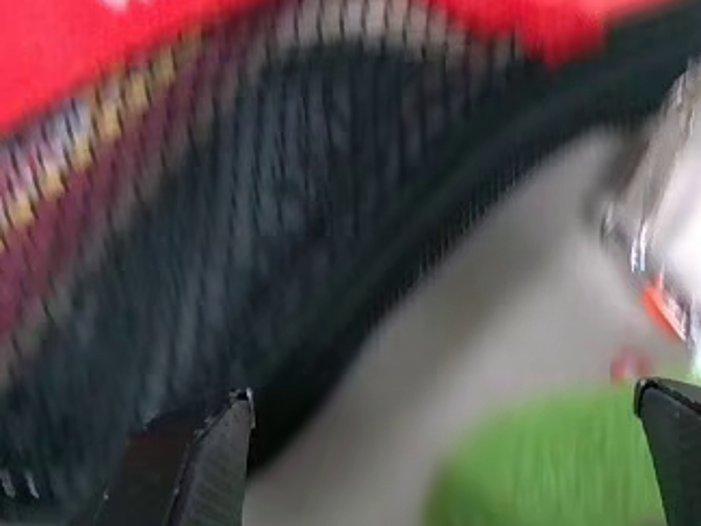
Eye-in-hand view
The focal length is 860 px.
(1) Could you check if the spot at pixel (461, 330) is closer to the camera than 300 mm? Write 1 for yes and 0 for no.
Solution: 1
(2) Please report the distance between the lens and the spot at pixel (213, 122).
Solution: roughly 140 mm
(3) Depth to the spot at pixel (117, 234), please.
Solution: roughly 134 mm
